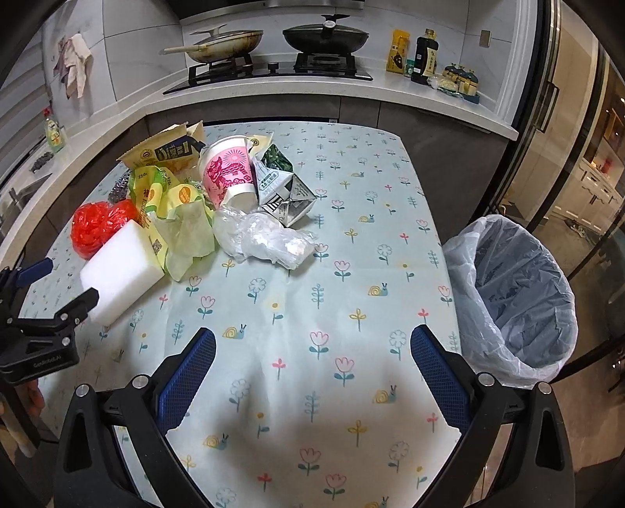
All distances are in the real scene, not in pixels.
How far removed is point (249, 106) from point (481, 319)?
766 millimetres

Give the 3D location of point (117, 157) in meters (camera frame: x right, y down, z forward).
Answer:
(-0.612, -0.328, 0.516)

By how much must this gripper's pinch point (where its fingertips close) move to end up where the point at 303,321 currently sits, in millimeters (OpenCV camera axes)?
(-10, 13, 74)

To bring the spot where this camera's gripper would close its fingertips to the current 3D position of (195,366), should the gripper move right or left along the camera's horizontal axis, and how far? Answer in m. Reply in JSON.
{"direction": "left", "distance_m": 0.051}

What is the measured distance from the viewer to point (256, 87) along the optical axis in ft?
1.806

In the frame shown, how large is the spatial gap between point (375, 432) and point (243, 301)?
6.29 inches

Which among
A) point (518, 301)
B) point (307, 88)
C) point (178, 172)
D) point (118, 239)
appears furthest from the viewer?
point (307, 88)

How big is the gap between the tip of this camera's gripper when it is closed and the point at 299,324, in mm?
75

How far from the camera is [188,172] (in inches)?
10.54

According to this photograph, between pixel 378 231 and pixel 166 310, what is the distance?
0.243 m

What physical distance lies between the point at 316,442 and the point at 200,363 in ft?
0.373

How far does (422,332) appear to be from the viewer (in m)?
0.099

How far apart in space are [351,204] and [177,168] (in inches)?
8.94

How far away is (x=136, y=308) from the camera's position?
0.665 ft

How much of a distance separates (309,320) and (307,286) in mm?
34

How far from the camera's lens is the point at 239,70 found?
0.662m

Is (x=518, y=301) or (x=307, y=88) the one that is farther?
(x=307, y=88)

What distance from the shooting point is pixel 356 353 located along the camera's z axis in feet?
0.611

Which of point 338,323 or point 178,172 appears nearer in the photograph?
point 338,323

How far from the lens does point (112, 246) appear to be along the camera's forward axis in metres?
0.185

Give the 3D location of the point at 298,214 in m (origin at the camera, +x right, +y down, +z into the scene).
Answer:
(-0.016, -0.050, 0.247)

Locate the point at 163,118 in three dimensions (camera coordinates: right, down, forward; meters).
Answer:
(-0.525, -0.502, 0.611)

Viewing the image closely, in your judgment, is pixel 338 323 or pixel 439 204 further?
pixel 439 204

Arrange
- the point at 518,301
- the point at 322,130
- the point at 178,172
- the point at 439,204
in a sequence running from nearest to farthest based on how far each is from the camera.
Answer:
the point at 178,172 < the point at 518,301 < the point at 322,130 < the point at 439,204

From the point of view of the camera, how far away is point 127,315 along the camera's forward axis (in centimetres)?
19.7

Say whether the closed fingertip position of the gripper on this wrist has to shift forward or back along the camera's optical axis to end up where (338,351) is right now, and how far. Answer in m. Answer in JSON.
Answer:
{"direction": "forward", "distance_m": 0.058}

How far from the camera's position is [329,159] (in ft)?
1.195
